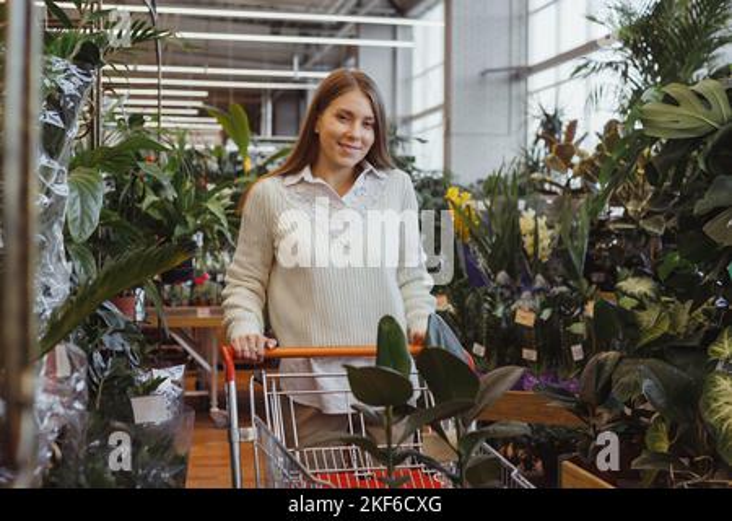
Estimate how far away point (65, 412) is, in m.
1.434
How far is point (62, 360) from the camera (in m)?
1.411
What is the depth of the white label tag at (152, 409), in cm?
193.2
